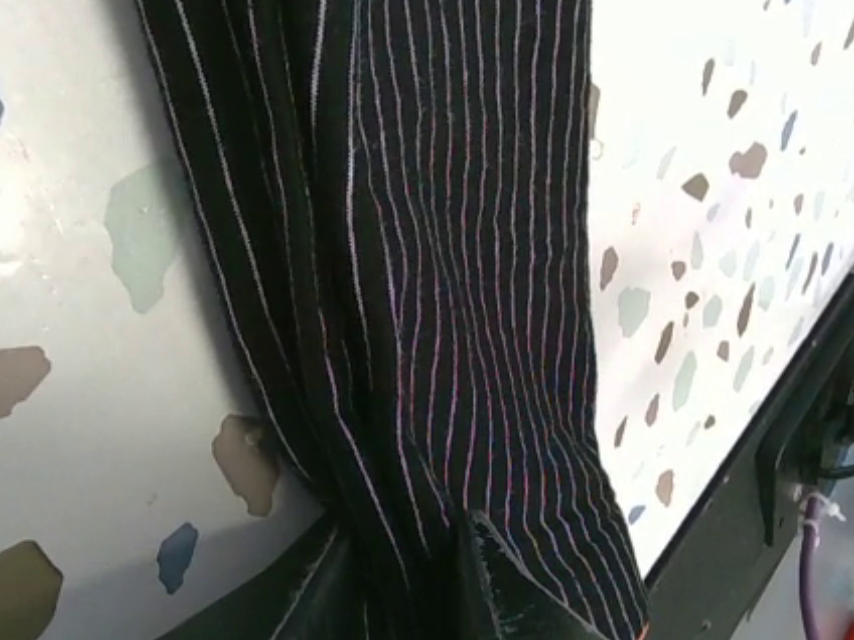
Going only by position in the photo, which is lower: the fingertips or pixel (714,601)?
pixel (714,601)
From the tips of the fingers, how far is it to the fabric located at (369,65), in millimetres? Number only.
80
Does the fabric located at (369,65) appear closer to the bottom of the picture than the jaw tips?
no
